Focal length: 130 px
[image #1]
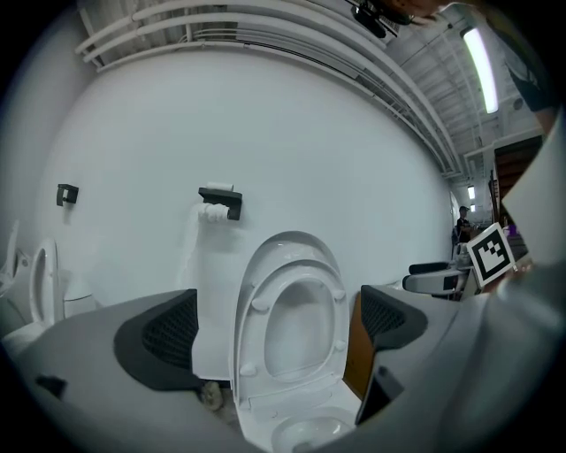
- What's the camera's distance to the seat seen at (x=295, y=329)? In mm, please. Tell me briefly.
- 362 millimetres.
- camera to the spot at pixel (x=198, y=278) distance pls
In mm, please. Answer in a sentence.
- I'd estimate 494 millimetres.
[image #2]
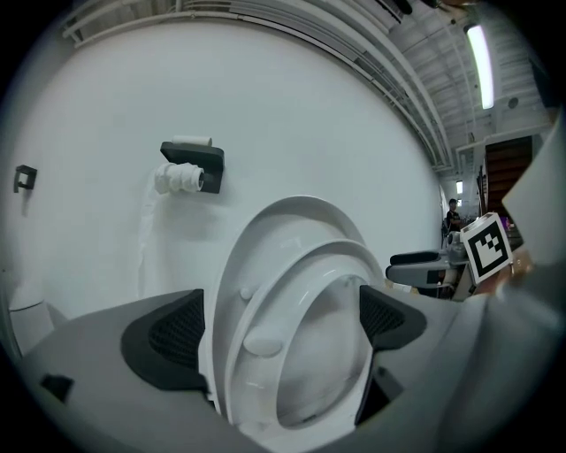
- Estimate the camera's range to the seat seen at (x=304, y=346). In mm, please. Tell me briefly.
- Somewhere near 202 millimetres.
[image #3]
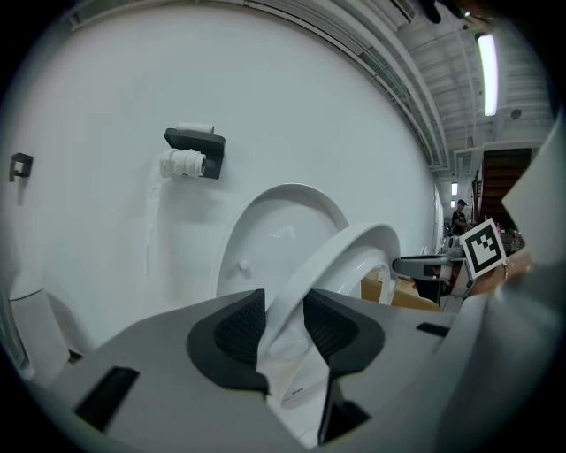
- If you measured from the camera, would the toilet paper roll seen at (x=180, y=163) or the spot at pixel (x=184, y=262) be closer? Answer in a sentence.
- I'd say the toilet paper roll seen at (x=180, y=163).
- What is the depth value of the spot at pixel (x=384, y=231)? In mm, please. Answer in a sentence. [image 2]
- It's 670 millimetres away.
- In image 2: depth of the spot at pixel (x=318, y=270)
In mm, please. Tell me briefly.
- 163 millimetres from the camera.
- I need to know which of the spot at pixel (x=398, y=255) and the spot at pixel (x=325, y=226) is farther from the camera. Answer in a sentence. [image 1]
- The spot at pixel (x=398, y=255), it's more distant.
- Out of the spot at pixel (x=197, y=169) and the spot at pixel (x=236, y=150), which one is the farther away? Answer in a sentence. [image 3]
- That's the spot at pixel (x=236, y=150).
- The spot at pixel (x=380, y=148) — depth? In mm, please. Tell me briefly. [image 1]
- Looks like 911 millimetres.
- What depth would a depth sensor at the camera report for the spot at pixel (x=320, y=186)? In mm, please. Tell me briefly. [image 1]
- Roughly 692 millimetres.
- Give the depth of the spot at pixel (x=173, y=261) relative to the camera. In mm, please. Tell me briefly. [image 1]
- Close to 468 millimetres.
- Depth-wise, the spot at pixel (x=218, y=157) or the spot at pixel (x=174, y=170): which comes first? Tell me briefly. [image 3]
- Closer: the spot at pixel (x=174, y=170)
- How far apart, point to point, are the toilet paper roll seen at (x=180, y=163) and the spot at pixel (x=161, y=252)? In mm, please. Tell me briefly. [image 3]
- 269 millimetres
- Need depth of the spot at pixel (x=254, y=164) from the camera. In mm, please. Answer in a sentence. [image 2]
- The camera is 411 millimetres from the spot at pixel (x=254, y=164).
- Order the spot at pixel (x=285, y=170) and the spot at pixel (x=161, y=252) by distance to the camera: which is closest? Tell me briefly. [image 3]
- Looks like the spot at pixel (x=161, y=252).
